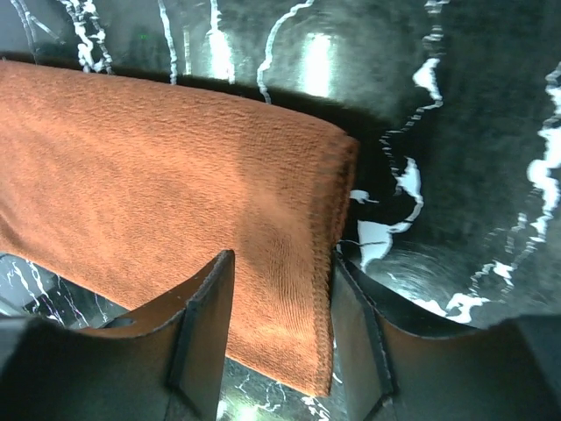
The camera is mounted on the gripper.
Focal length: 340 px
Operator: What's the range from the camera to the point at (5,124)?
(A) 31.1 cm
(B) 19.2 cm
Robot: (B) 19.2 cm
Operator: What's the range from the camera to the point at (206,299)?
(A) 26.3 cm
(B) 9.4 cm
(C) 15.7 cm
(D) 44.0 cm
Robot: (B) 9.4 cm
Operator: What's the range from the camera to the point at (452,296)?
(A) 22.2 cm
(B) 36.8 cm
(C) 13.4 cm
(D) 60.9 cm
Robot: (C) 13.4 cm
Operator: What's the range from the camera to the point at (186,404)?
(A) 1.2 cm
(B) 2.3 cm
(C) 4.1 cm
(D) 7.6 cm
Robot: (D) 7.6 cm
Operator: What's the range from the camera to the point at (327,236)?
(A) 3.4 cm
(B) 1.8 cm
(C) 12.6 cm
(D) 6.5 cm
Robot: (C) 12.6 cm
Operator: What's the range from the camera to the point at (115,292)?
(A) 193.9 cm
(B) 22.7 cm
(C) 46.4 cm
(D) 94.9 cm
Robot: (B) 22.7 cm
